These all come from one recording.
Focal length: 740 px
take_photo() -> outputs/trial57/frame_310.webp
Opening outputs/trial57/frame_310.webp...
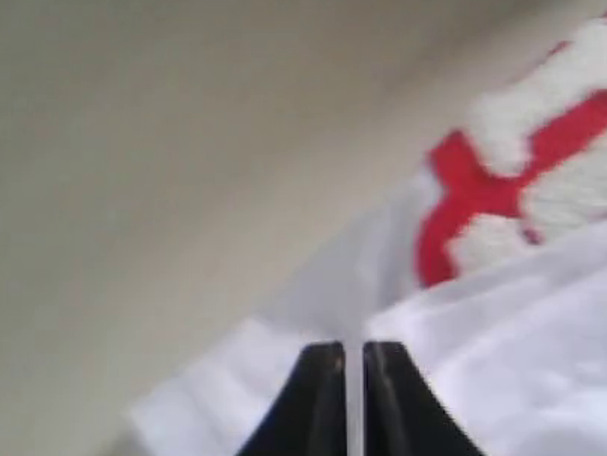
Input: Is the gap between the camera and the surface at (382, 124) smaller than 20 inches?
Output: yes
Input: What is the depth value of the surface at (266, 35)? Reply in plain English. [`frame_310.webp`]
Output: Relative to the camera, the surface at (266, 35) sits at a depth of 10.8 inches.
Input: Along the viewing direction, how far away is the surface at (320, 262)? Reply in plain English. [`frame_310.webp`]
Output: The camera sees the surface at (320, 262) at a depth of 9.2 inches.
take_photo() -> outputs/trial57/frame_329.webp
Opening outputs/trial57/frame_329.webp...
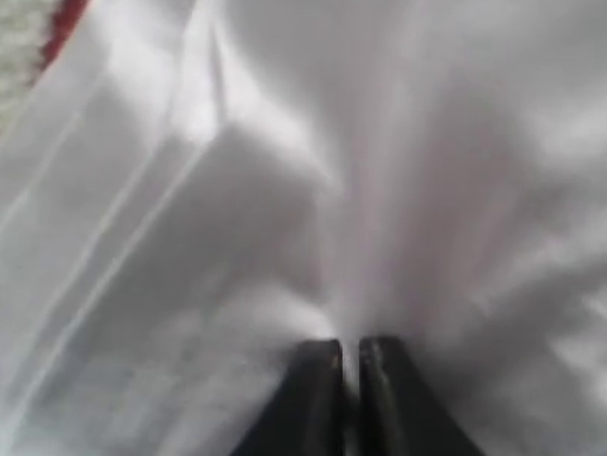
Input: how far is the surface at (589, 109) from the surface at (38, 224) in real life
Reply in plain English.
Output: The 3D distance between the surface at (38, 224) and the surface at (589, 109) comes to 3.7 inches.
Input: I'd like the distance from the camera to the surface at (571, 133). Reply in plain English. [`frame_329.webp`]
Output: In camera coordinates, the surface at (571, 133) has a depth of 4.7 inches.
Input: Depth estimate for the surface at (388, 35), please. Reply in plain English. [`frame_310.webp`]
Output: The distance from the camera to the surface at (388, 35) is 10.0 inches.
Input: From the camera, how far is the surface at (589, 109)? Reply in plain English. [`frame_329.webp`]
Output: In camera coordinates, the surface at (589, 109) has a depth of 4.7 inches.
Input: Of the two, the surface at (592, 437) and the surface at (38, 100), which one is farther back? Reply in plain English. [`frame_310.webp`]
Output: Comparing the surface at (592, 437) with the surface at (38, 100), the object at greater depth is the surface at (38, 100).
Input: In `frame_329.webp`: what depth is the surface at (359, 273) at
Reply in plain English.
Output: Measured from the camera, the surface at (359, 273) is 5.0 inches away.
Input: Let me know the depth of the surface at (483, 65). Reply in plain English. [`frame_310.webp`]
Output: Measured from the camera, the surface at (483, 65) is 9.4 inches away.
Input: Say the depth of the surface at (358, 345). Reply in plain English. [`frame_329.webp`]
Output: Seen from the camera, the surface at (358, 345) lies at a depth of 4.9 inches.
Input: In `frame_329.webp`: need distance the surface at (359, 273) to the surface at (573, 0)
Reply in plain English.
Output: The direct distance between the surface at (359, 273) and the surface at (573, 0) works out to 2.2 inches.
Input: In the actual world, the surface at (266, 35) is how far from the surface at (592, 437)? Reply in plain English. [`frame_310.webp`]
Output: Measured point to point, the surface at (266, 35) and the surface at (592, 437) are 6.8 inches apart.
